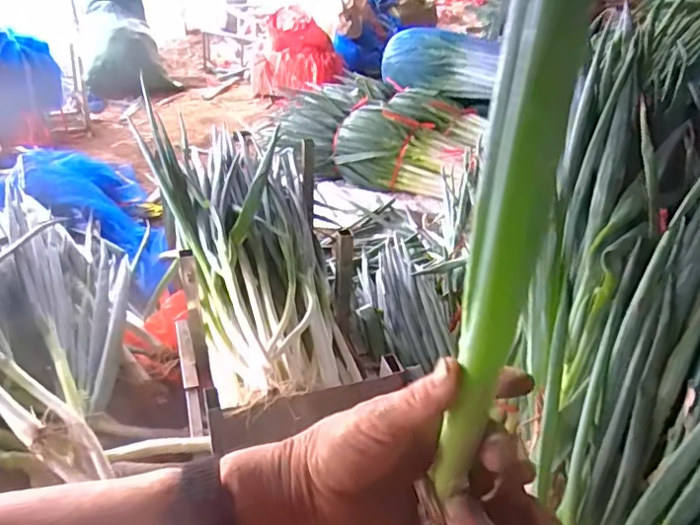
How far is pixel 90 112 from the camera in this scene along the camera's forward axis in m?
2.403

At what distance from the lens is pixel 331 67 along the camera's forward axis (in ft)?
8.739

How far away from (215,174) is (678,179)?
2.699 feet

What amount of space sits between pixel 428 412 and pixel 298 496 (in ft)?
0.265

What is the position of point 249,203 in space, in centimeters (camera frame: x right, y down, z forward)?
(-18.9, -11.0, 103.0)

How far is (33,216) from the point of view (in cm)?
131.1

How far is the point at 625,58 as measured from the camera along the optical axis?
828mm

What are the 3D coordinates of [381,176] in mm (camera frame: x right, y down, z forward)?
(109, -303, 1961)

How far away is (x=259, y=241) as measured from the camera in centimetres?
102.4

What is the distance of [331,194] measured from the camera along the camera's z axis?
6.383 ft

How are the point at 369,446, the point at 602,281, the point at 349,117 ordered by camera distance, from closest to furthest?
the point at 369,446 < the point at 602,281 < the point at 349,117

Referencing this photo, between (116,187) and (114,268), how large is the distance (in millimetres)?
426

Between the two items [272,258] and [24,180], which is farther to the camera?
[24,180]

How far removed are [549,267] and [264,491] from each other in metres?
0.624

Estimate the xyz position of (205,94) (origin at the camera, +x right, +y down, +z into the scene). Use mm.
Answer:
(-682, -794, 2588)

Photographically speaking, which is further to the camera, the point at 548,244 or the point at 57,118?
the point at 57,118

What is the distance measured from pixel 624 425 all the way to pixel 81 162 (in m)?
1.600

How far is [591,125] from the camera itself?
0.815 m

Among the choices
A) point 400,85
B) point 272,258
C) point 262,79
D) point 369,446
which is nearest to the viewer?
point 369,446

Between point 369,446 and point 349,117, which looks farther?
point 349,117

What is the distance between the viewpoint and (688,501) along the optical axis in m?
0.659

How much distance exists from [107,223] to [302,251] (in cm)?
85.0

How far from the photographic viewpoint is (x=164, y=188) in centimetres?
108.1
